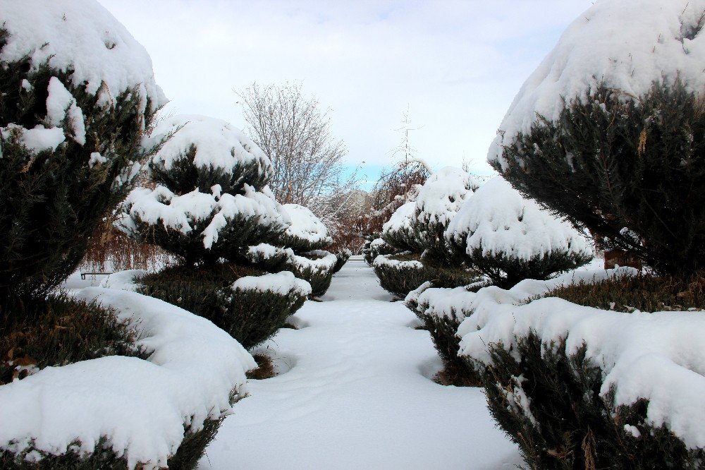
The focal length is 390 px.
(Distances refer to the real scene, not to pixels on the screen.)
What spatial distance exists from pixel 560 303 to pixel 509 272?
3139mm

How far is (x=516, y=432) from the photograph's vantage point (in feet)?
7.41

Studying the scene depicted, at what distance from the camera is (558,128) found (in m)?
2.58

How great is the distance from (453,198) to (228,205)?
5525 millimetres

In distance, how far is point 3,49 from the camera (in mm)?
1797

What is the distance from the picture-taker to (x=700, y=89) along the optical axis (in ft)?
7.27

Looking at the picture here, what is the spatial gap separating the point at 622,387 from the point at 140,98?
2.81 m

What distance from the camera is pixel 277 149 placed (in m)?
21.2

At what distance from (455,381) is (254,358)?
258cm

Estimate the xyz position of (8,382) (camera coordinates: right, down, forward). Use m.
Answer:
(-1.38, 0.59, 1.56)

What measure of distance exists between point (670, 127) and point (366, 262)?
83.7 ft

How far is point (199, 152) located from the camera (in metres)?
5.90

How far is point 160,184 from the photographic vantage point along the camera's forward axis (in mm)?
6242

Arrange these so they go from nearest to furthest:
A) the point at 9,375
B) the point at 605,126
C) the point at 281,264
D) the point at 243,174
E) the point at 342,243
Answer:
the point at 9,375
the point at 605,126
the point at 243,174
the point at 281,264
the point at 342,243

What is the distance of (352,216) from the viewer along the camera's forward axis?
29.9m

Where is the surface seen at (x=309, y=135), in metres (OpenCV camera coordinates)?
(-2.47, -5.69, 22.22)

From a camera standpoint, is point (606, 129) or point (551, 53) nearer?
point (606, 129)

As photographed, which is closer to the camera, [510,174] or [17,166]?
[17,166]

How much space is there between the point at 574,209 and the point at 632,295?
999 mm

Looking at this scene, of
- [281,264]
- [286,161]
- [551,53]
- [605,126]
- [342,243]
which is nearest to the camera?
[605,126]

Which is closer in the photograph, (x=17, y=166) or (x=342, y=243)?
(x=17, y=166)

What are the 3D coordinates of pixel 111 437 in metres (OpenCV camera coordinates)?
(-0.89, 0.75, 1.44)

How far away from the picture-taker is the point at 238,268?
6.12 metres
